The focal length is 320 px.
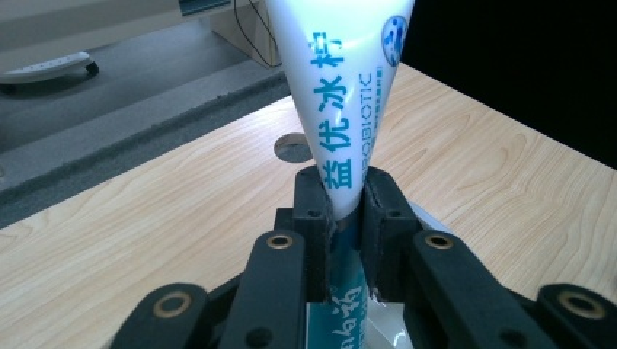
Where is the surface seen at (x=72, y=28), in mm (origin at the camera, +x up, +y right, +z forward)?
(463, -748, 990)

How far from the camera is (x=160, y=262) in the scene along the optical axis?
0.861 ft

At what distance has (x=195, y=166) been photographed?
335 millimetres

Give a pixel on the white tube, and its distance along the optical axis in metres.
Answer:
[342,109], 0.073 metres

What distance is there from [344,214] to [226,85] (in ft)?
4.902

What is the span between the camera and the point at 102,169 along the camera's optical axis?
44.16 inches

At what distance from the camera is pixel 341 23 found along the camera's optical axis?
6.6 centimetres

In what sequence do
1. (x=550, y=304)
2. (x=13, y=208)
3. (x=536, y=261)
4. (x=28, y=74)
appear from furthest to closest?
(x=28, y=74) > (x=13, y=208) > (x=536, y=261) > (x=550, y=304)

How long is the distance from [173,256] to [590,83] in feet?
3.222

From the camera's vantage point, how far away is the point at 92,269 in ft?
0.843

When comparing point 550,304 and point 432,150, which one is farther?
point 432,150

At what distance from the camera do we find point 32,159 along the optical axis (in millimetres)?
1130

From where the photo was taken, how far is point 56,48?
99.4 cm

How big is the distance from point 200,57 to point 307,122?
1750 millimetres

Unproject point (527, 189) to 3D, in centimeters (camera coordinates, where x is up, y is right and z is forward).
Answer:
(-1.6, 22.6, 32.4)

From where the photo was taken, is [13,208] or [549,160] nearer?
[549,160]

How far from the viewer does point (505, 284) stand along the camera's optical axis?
10.10 inches

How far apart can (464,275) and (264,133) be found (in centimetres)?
33.0
